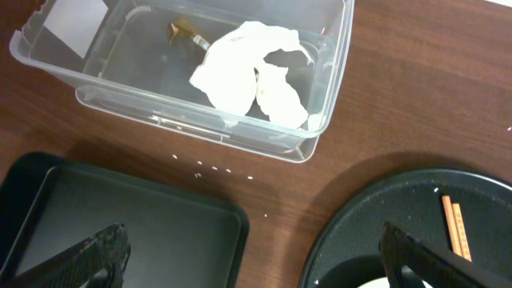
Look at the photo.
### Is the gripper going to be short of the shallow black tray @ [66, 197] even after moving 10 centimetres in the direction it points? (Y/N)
Y.

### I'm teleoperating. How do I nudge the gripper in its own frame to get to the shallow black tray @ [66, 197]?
In the gripper frame, the offset from the fingertips to the shallow black tray @ [66, 197] is 23.2 centimetres to the left, 12.4 centimetres down and 18.3 centimetres forward.

